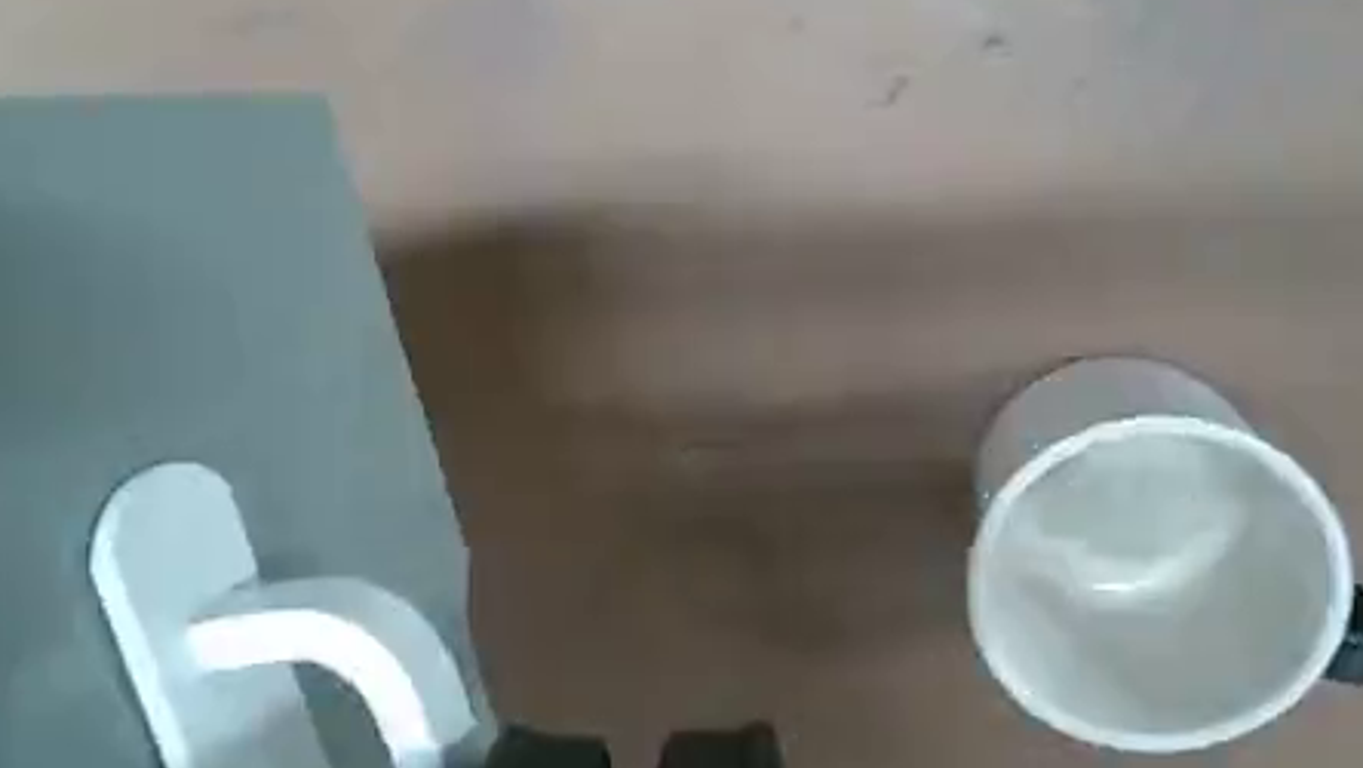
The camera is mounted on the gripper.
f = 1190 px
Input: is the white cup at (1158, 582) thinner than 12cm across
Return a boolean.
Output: True
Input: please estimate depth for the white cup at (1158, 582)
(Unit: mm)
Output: It's about 390mm away.
